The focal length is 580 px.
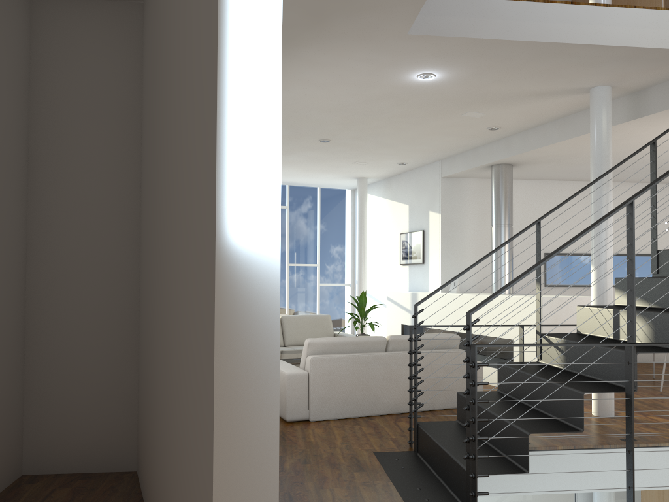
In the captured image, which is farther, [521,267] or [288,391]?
[521,267]

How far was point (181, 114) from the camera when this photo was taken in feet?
5.27

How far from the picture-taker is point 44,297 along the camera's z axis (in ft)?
9.53

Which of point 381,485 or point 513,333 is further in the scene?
point 513,333

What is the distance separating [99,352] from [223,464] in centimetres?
204

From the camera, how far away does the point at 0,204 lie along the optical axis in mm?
2616

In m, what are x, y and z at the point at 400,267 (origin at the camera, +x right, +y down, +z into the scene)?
(0.88, 0.01, 7.68)

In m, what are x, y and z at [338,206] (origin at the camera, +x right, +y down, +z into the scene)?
(0.07, -0.92, 9.01)

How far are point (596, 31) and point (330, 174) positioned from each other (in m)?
4.61

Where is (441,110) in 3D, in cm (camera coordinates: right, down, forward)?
(90, -130, 485)

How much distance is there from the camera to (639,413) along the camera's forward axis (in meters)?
4.29

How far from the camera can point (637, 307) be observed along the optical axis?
10.5 feet

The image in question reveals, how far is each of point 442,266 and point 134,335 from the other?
4.50 metres

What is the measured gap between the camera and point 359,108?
189 inches

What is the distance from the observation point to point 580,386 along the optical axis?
8.54 feet

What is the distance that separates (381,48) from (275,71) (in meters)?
2.59

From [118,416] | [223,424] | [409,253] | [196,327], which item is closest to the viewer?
[223,424]

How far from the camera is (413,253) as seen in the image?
735cm

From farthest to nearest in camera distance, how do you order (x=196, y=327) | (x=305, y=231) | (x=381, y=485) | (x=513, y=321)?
(x=305, y=231) > (x=513, y=321) > (x=381, y=485) > (x=196, y=327)

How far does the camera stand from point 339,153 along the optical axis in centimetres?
649

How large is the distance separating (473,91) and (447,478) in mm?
2883

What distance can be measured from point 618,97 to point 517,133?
47.3 inches

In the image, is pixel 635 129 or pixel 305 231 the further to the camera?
pixel 305 231
